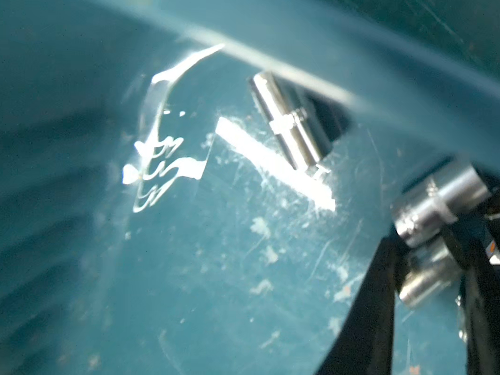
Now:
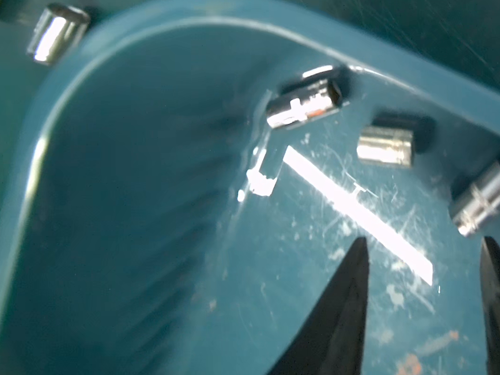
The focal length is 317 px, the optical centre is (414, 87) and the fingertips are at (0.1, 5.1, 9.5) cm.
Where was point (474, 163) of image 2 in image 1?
[434, 150]
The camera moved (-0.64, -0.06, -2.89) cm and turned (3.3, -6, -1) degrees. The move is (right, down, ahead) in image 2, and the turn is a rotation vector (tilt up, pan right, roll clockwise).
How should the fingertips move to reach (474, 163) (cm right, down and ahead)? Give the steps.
Match in image 1: (434, 150)
Lens distortion: small
Without the rotation = (434, 150) rotated by (-3.3, 6, 1) degrees = (467, 171)
Parallax in y = 171 - 163 = 8 px, too small to triangulate
Depth by eye ≈ 11.6 cm
Right of the camera ≈ 2.2 cm
Down from the camera ≈ 2.6 cm
Offset = (right, down, depth) - fingertips = (2.2, 2.6, 11.6) - (0.1, 5.1, 9.5) = (2.1, -2.5, 2.1) cm
Between the fingers? no
